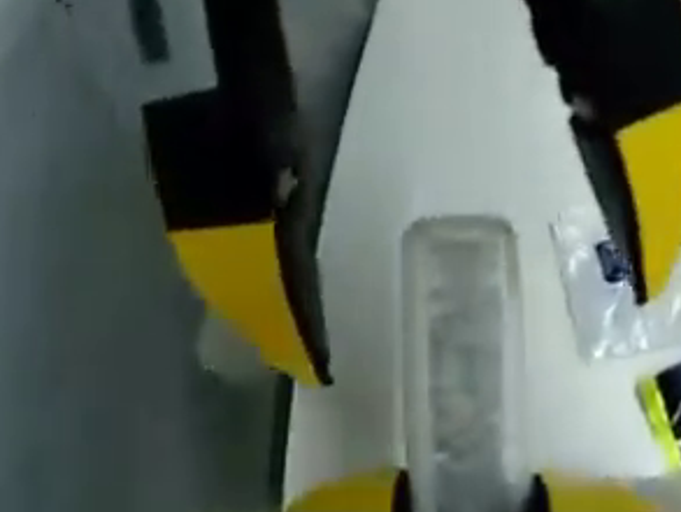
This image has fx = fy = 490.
1. Need depth of the point at [589, 396] from the camera. Round it.
18 cm
2. Need depth of the point at [280, 66] from the camera. Round it.
8 cm
3. Need depth of the point at [275, 108] from the camera. Round it.
8 cm
